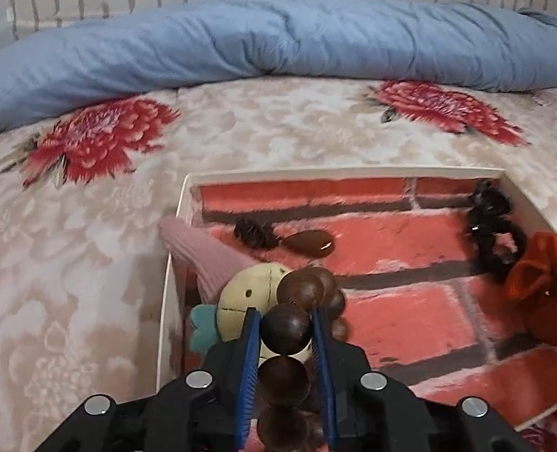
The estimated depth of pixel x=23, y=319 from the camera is 0.195 m.
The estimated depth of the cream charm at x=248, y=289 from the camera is 0.171 m.
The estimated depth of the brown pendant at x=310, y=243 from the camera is 0.250 m.
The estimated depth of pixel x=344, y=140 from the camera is 0.386 m.
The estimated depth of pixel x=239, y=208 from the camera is 0.288 m.
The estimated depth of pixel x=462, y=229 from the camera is 0.274 m.
